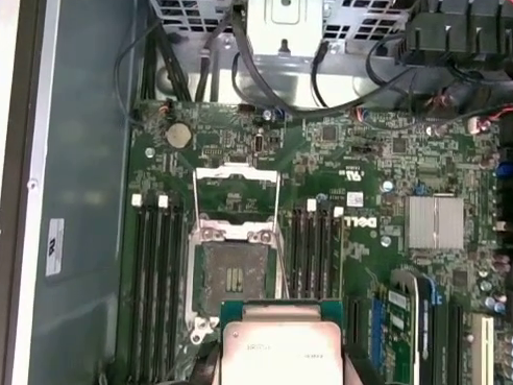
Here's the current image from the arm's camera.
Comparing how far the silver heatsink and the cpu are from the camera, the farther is the silver heatsink.
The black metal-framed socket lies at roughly 328 millimeters from the camera.
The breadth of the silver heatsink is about 46 millimeters.
